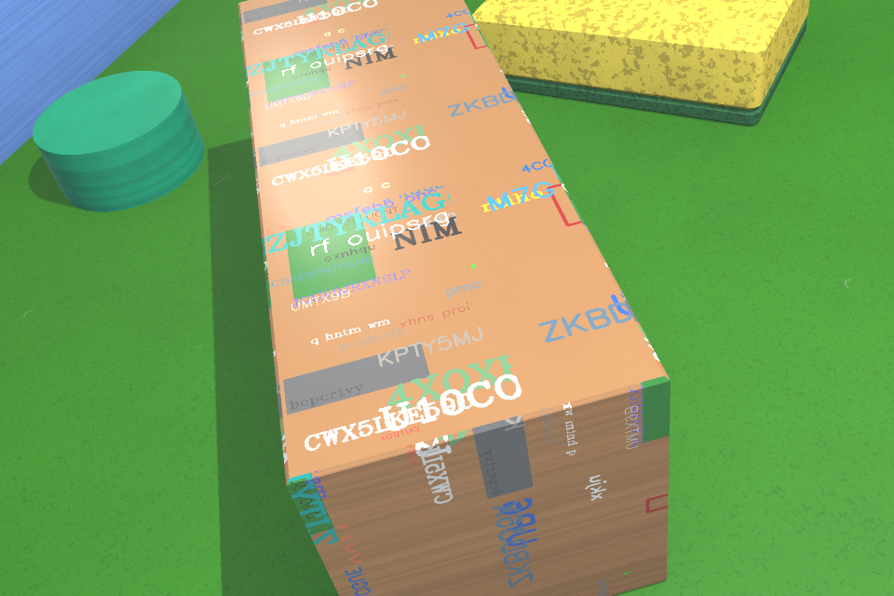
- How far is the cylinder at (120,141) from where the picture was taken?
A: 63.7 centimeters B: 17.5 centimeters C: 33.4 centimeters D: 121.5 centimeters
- C
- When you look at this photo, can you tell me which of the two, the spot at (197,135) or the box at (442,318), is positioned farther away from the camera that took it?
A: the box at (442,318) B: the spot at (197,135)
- B
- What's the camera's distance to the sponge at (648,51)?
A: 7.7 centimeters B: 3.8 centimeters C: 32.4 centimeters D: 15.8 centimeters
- C
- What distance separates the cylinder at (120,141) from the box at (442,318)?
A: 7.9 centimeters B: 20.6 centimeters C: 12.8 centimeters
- B
